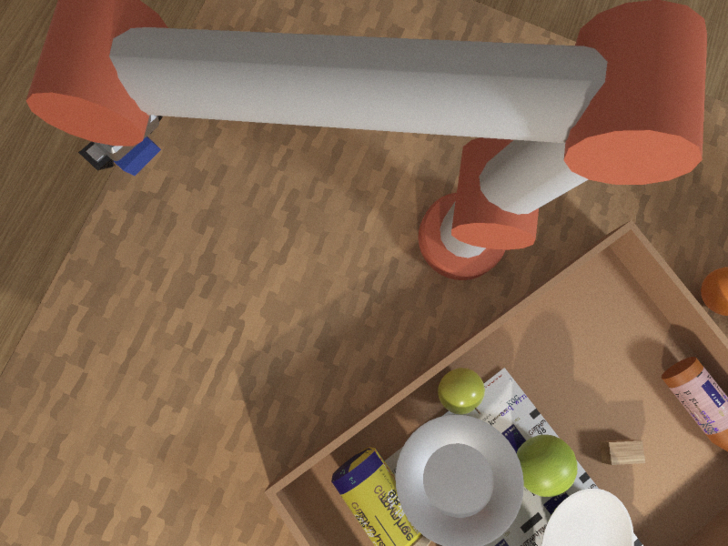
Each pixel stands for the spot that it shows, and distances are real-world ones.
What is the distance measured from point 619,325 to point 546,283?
0.514 ft

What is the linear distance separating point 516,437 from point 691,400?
0.787 ft

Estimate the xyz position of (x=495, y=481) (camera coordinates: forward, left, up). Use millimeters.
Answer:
(746, -163, -259)

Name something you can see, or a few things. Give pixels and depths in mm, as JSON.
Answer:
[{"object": "block", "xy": [621, 451], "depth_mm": 802}]

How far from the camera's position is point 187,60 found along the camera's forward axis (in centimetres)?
48.0

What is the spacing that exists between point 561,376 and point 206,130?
2.045ft

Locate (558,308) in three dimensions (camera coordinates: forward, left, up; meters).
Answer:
(0.866, -0.280, -0.052)

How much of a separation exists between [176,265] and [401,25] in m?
0.509

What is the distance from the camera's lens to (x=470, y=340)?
774mm

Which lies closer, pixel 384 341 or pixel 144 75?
pixel 144 75

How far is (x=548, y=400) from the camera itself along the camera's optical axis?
2.746ft

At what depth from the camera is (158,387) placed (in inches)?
31.76

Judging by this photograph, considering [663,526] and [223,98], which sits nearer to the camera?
[223,98]

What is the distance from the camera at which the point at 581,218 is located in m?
0.901

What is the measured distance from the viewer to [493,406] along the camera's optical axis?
2.699ft

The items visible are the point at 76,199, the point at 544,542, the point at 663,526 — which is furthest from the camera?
the point at 76,199

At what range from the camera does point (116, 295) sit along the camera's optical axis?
32.61 inches

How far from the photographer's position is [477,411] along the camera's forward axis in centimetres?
78.2
